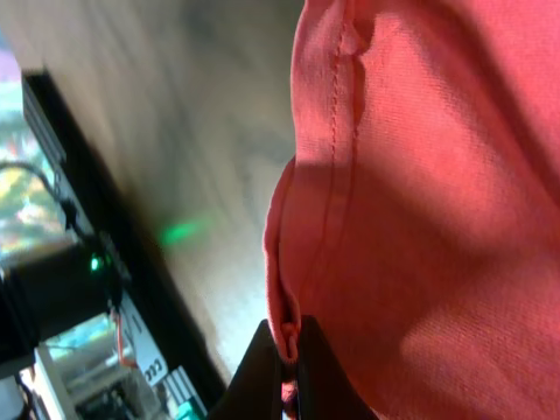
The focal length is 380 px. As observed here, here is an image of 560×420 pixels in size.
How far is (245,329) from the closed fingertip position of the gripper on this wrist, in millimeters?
144

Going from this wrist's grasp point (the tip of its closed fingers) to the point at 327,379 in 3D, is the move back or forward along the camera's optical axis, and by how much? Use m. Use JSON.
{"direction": "back", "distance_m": 0.032}

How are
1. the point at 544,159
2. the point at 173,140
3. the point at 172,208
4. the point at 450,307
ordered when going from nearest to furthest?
the point at 544,159 < the point at 450,307 < the point at 173,140 < the point at 172,208

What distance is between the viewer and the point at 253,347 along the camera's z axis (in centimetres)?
7.6

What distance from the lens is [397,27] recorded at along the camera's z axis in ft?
0.346

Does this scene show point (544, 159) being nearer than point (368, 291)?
Yes

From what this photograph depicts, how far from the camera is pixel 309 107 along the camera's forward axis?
0.423 feet

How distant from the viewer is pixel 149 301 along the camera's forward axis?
292 mm

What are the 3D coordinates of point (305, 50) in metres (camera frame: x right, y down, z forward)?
(0.008, -0.053, 0.125)

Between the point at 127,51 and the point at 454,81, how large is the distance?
20.1cm

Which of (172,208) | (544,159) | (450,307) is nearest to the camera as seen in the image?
(544,159)

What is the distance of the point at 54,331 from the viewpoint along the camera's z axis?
0.271 meters

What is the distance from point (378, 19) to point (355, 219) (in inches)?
2.48

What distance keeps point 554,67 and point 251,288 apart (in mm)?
169

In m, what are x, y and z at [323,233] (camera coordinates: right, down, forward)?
(0.015, 0.008, 0.132)

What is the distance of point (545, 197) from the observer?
93mm

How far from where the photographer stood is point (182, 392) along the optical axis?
0.908 feet

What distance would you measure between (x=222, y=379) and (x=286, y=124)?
0.683 feet

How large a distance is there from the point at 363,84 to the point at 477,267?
6.5 centimetres

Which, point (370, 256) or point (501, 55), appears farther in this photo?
point (370, 256)

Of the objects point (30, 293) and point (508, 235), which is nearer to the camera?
point (508, 235)

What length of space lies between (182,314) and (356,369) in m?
0.192

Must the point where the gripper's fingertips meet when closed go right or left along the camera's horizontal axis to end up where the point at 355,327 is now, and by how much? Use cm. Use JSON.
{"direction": "right", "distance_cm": 2.5}

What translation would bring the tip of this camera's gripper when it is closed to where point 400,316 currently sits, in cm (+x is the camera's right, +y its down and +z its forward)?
(3.9, 0.1, 3.1)

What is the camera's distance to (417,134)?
11.0cm

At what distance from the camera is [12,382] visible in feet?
0.834

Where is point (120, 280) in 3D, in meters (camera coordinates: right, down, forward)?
(-0.123, 0.055, 0.294)
